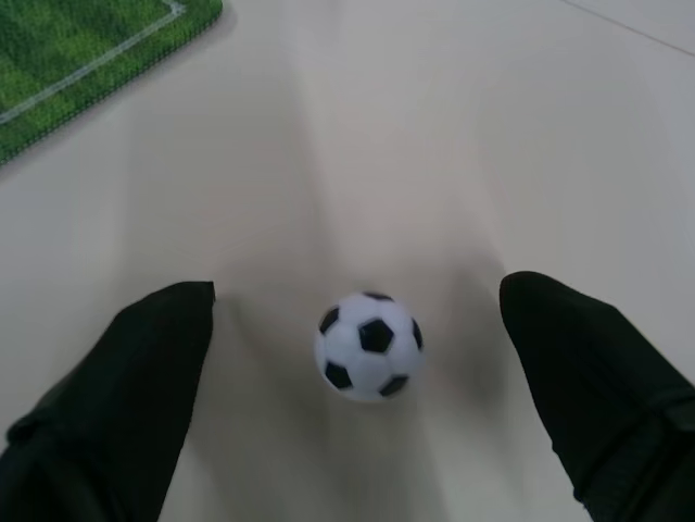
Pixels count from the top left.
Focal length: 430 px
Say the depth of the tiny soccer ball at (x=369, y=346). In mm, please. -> Maybe 89mm.
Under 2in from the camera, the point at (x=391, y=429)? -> No
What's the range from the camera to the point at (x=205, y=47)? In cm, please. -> Roughly 13.5cm from the viewpoint.
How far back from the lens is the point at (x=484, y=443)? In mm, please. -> It's about 94mm away.
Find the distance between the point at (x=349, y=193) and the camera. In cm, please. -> Depth: 11.9cm.
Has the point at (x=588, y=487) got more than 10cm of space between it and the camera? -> No
